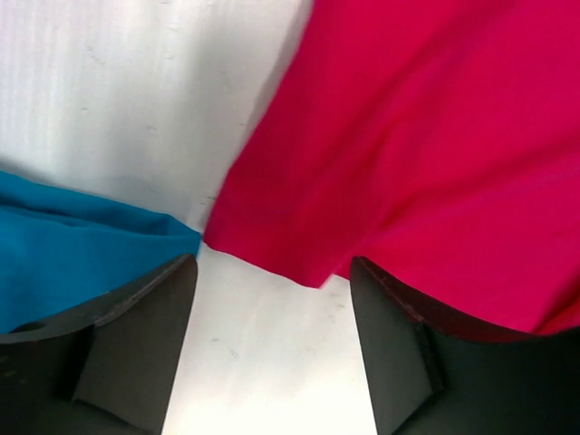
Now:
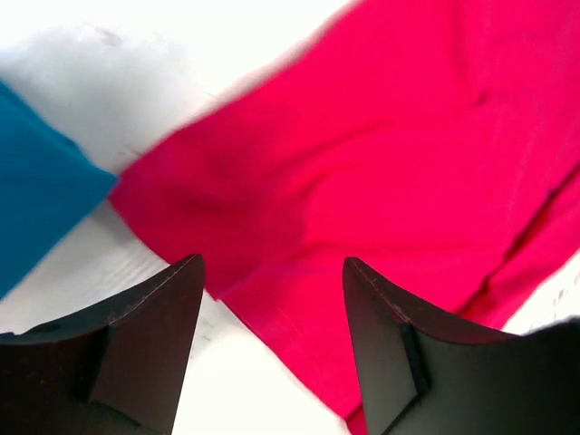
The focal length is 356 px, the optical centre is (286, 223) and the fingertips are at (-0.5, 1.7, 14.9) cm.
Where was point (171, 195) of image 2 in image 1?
[251, 218]
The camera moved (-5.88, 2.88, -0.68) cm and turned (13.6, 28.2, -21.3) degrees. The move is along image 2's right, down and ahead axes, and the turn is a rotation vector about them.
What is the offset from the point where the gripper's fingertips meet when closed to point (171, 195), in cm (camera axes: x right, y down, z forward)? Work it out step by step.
Match in image 1: (251, 218)
Lens distortion: small
Corrected for the turn = (251, 218) rotated by (-13.6, -28.2, 21.3) degrees = (36, 258)
Disparity in x = 36 - 171 = -135 px
Pixels from centre = 36 - 286 = -250 px
Depth = (focal length * move right - pixels from centre * move ahead) / disparity = (356 * (-5.88) - (-250) * (-0.68)) / (-135) = (-2093.28 - 170) / (-135) = -2263.28 / (-135) = 16.8 cm
Right of the camera = (x - centre x) * depth / focal length = (171 - 286) * 16.8 / 356 = -5.4 cm
Down from the camera = (y - centre y) * depth / focal length = (195 - 223) * 16.8 / 356 = -1.3 cm
Offset = (right, down, depth) - fingertips = (-5.4, -1.3, 16.8) - (-0.5, 1.7, 14.9) = (-4.9, -3.0, 1.9) cm
Between the fingers? no
